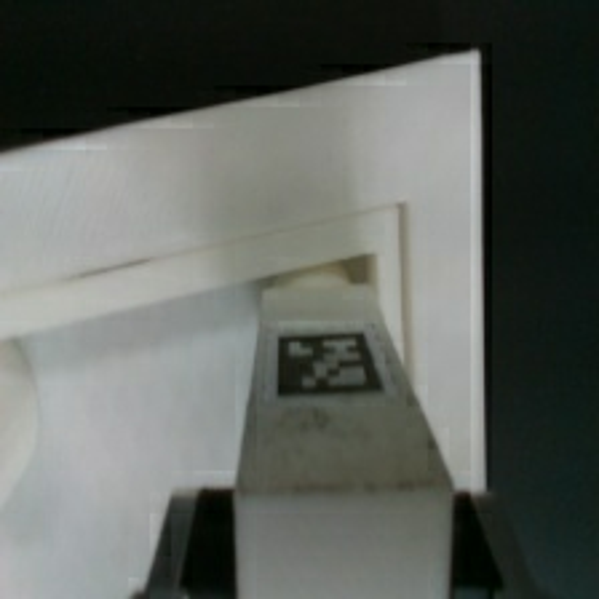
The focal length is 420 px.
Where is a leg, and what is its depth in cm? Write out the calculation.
Pixel: (335, 429)
Edges: (244, 431), (431, 431)
Size in the image = 431 − 244 = 187 px
Physical size ≈ 3.0 cm
Depth = focal length × physical size / size in the image = 420 × 3.0 / 187 = 6.7 cm
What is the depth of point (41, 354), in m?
0.146
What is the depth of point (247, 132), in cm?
11.1
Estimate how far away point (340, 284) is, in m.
0.122
